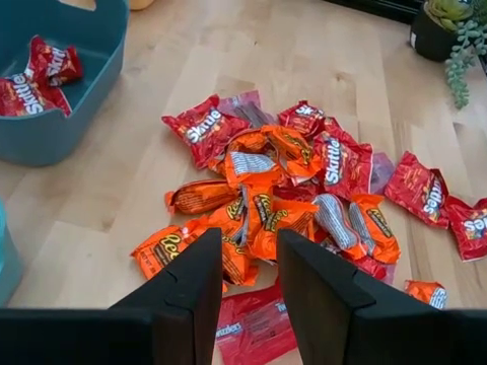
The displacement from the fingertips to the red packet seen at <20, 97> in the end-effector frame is 0.22 m left, 0.03 m up and 0.25 m forward.
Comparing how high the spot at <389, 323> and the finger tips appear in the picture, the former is lower.
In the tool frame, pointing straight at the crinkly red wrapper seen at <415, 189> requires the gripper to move down.
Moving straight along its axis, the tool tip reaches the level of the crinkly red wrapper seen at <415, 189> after 0.24 m.
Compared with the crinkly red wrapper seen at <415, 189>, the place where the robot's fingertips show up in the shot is lower.
